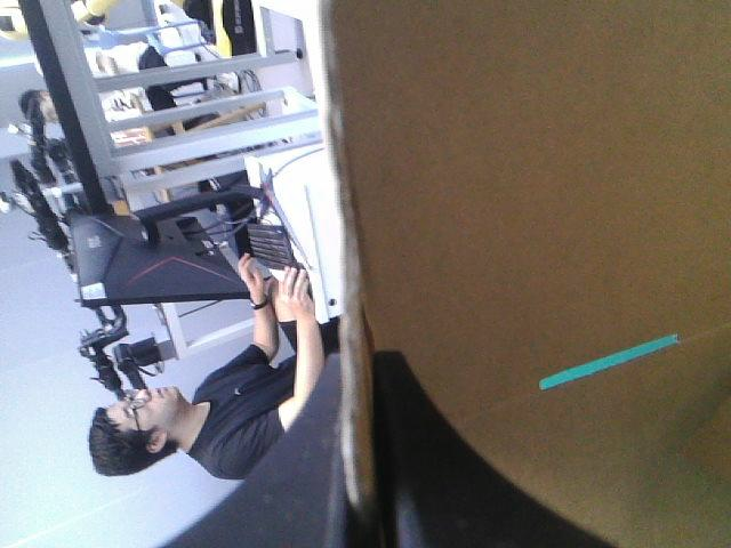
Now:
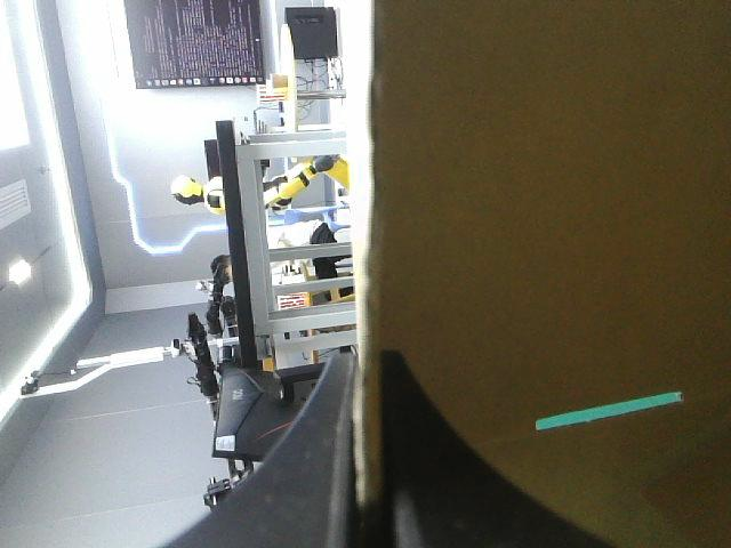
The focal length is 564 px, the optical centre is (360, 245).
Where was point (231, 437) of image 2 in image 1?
[98, 285]
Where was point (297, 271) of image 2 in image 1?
[130, 105]
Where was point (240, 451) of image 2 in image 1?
[112, 297]
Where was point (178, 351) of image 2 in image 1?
[9, 205]
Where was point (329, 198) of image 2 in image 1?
[150, 16]
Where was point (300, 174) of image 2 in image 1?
out of view
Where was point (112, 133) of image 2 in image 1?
out of view
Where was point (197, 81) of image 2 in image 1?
out of view
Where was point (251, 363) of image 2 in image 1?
[101, 209]
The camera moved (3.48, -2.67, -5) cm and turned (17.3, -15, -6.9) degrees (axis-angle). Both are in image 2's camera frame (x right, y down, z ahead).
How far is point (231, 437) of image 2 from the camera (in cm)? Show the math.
Match in image 1: (98, 285)
Lens distortion: small
Corrected for the turn = (98, 285) rotated by (-17.3, 15, 6.9) degrees = (239, 431)
Parallax in x = 239 − 231 = 8 px, too small to triangulate
Depth ≈ 146.7 cm
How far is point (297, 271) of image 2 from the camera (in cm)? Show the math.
Match in image 1: (130, 105)
Lens distortion: small
Corrected for the turn = (130, 105) rotated by (-17.3, 15, 6.9) degrees = (301, 266)
Parallax in y = 266 − 271 = -5 px, too small to triangulate
Depth ≈ 352.7 cm
